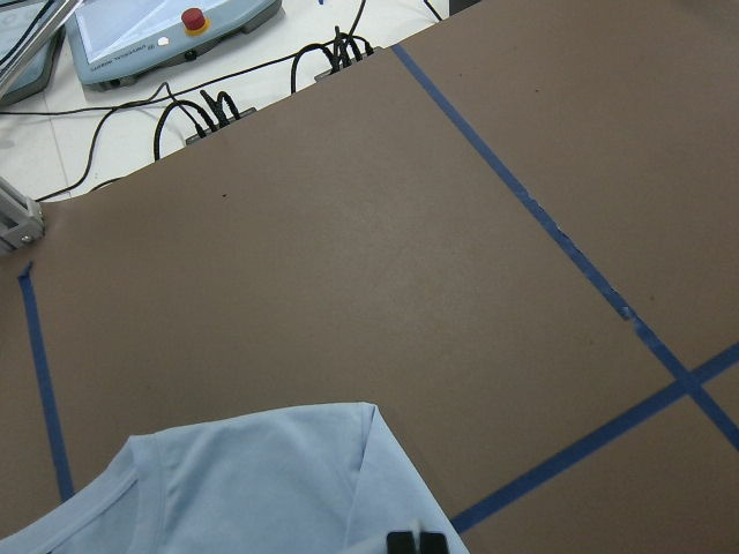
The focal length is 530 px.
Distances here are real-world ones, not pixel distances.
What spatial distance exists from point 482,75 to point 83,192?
48.6 cm

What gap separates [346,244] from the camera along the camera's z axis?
430mm

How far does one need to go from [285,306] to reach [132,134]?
1.376 feet

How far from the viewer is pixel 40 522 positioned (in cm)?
35.8

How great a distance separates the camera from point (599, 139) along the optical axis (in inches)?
17.37

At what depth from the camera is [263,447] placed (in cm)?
35.7

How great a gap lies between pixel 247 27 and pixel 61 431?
0.575 metres

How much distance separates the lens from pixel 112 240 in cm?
46.9

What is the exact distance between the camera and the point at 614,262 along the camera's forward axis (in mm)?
386

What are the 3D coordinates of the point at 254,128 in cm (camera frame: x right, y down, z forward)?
(-11.1, -14.0, 51.0)

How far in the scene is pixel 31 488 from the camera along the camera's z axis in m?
0.371

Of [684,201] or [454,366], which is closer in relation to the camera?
[454,366]

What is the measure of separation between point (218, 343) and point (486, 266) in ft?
0.690

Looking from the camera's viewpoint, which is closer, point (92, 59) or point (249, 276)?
point (249, 276)

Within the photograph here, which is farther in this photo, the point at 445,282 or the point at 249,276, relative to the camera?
the point at 249,276

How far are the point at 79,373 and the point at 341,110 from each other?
31.8 centimetres

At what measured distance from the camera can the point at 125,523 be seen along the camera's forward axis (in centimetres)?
35.0

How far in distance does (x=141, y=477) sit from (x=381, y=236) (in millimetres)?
245

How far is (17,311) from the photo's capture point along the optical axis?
447 millimetres

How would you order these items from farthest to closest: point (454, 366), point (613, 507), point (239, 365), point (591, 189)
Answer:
point (591, 189) > point (239, 365) > point (454, 366) > point (613, 507)

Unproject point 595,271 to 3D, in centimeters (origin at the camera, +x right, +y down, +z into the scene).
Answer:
(16.2, -0.3, 38.5)

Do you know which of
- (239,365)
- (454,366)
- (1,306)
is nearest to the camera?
(454,366)

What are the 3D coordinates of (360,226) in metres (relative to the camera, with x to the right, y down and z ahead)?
(-0.008, -0.040, 0.436)
